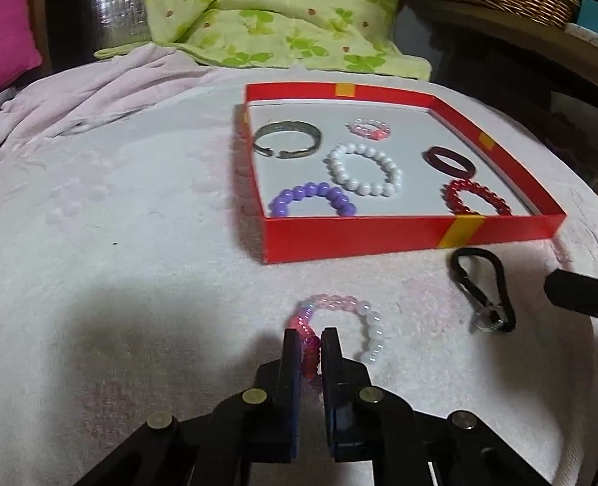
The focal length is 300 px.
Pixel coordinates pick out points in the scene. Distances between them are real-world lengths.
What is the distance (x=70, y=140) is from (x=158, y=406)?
16.06 inches

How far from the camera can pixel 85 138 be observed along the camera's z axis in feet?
1.042

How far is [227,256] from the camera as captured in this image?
17.7 cm

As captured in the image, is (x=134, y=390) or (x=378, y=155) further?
(x=378, y=155)

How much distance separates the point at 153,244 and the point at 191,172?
0.084 meters

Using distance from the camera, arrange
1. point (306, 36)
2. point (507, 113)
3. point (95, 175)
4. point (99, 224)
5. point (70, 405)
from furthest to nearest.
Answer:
point (507, 113), point (306, 36), point (95, 175), point (99, 224), point (70, 405)

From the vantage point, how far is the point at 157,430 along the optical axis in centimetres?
6.0

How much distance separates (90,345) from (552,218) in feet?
1.117

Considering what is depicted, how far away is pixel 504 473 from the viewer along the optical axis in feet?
0.134

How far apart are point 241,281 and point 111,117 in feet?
1.389

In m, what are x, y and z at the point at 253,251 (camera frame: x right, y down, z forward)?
(-0.027, 0.005, 0.180)

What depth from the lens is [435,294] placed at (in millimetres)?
161

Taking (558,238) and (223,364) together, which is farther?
(558,238)

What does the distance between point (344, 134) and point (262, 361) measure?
232mm

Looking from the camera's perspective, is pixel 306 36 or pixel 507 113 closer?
pixel 306 36

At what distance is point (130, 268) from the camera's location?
166 mm

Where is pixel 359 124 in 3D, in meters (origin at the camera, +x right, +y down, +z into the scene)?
(0.065, -0.130, 0.308)

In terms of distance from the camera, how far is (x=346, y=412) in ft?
0.239

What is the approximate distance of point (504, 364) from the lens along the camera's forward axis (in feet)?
0.422

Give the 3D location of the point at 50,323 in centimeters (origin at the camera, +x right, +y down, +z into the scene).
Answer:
(-14.9, 4.5, 13.1)

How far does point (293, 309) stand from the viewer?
0.499 ft

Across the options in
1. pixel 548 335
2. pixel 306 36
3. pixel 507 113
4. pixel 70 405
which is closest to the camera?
pixel 70 405

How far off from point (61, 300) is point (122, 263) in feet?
0.159
